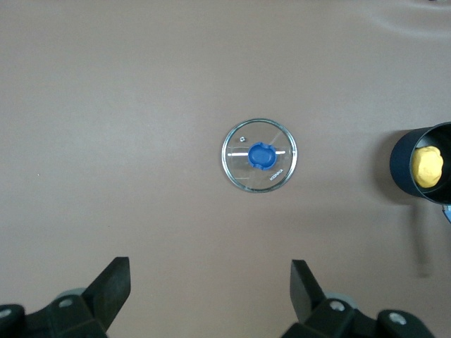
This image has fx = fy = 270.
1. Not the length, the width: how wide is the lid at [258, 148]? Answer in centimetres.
17.3 centimetres
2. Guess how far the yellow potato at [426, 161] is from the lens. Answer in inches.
22.6 inches
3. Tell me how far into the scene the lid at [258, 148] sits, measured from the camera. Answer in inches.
22.7 inches
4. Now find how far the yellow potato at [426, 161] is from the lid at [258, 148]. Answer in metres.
0.357 metres
